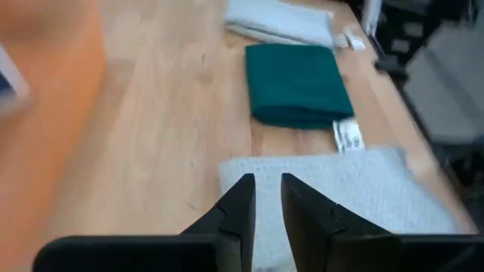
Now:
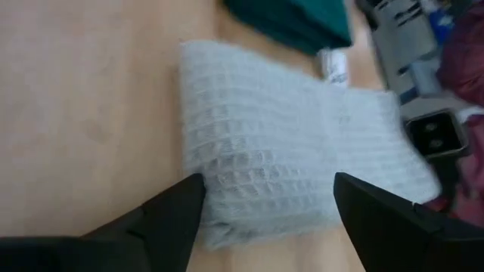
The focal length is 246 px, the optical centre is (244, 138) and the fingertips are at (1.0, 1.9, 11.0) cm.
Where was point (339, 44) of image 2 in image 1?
[344, 115]
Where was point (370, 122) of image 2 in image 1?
[374, 173]
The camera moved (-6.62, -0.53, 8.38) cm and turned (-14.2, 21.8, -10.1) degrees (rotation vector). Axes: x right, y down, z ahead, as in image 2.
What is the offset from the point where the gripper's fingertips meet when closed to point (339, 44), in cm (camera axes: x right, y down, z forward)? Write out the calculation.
Same point in image 1: (344, 115)
Lens distortion: small
Without the rotation = (344, 115) rotated by (14.2, -21.8, 10.1) degrees = (255, 64)
Shift in x = 255 − 339 = -84 px
Pixels from centre = 255 − 244 = 11 px
Depth = (focal length × move right − pixels from centre × move ahead) / shift = (246 × (-6.62) − 11 × 8.38) / (-84) = (-1628.52 − 92.18) / (-84) = -1720.7 / (-84) = 20.5 cm
Right of the camera = (x − centre x) × depth / focal length = (339 − 244) × 20.5 / 246 = 7.9 cm
Down from the camera = (y − centre y) × depth / focal length = (44 − 138) × 20.5 / 246 = -7.8 cm
Offset = (right, down, depth) − fingertips = (7.9, -7.8, 20.5) − (1.0, 1.9, 11.0) = (6.9, -9.7, 9.5) cm
Between the fingers? no
